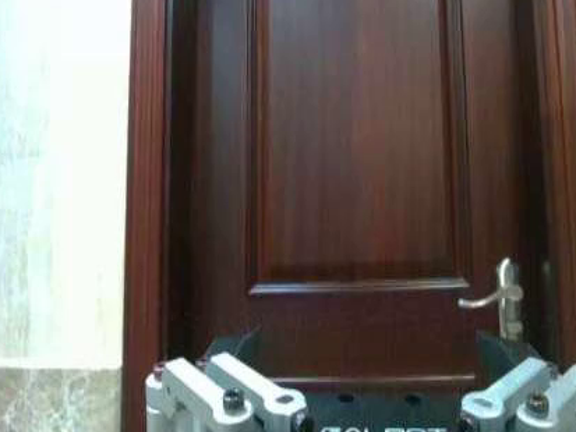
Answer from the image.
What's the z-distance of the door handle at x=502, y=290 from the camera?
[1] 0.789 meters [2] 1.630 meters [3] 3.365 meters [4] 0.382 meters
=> [1]
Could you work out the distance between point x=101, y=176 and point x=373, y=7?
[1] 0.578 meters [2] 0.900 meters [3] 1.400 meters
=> [1]
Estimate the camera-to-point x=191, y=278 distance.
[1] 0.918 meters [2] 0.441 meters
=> [1]
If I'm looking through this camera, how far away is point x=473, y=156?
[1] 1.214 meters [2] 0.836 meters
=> [2]
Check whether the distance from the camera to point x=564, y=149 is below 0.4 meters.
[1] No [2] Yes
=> [1]
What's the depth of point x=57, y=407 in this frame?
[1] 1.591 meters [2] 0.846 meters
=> [2]
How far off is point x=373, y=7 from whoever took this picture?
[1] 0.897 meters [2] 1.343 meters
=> [1]
